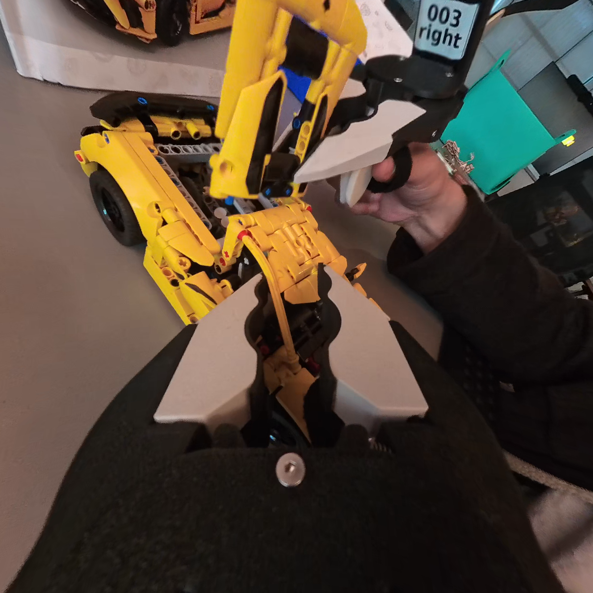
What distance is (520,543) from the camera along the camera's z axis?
0.04 metres

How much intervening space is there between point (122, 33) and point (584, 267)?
132.2 centimetres

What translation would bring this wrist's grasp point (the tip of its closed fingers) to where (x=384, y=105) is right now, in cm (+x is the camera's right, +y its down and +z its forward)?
(5.8, -11.2, 1.2)

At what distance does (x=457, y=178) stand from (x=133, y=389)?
1.16 metres

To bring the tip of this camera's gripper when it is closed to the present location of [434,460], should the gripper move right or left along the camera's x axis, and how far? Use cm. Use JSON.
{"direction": "right", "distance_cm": 3.0}

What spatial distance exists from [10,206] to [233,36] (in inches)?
6.04

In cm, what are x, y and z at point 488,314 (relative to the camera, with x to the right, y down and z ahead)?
(23.5, 2.2, 30.5)

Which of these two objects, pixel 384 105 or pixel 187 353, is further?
pixel 384 105

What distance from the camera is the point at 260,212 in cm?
14.4

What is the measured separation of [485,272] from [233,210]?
282 millimetres

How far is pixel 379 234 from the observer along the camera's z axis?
37.7 cm

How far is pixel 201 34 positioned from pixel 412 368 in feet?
1.16

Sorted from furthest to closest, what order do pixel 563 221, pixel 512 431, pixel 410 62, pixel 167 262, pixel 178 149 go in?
pixel 563 221
pixel 512 431
pixel 410 62
pixel 178 149
pixel 167 262

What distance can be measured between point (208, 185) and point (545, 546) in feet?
1.53

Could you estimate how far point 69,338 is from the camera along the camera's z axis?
0.13m

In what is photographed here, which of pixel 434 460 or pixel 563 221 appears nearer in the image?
pixel 434 460

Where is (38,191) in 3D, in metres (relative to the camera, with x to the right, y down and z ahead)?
(-0.157, -0.064, 0.152)

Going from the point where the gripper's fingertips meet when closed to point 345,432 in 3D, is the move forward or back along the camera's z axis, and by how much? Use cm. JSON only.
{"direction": "back", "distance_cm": 9.3}

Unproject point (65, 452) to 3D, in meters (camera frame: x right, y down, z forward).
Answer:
(-0.104, 0.070, 0.112)

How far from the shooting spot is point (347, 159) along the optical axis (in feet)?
0.48

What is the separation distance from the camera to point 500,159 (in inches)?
40.79

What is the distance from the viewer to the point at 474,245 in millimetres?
269

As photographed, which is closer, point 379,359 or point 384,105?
point 379,359

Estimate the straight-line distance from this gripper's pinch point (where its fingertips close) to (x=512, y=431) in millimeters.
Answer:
338

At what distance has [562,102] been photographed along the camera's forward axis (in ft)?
14.14

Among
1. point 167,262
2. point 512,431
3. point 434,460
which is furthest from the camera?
point 512,431

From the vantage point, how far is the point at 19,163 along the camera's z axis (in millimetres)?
152
